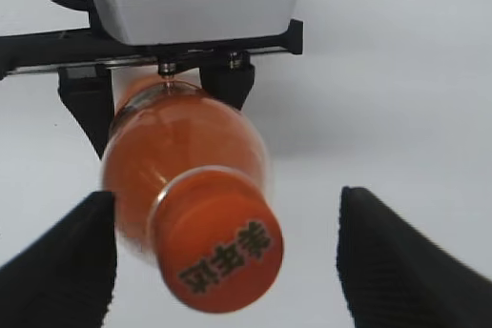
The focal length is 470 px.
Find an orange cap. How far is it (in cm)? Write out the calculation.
Location: (217, 235)
Opposite edges: (184, 178), (247, 304)
Span in the image = sqrt((247 - 184)^2 + (304 - 178)^2) = 141 px
True span: about 3.3 cm
Distance = focal length * true span / span in the image = 470 * 3.3 / 141 = 11.0 cm
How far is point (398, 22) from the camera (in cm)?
36.1
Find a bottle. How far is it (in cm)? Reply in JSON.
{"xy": [186, 172], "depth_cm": 12.3}
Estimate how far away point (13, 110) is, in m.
0.316
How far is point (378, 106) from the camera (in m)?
0.368
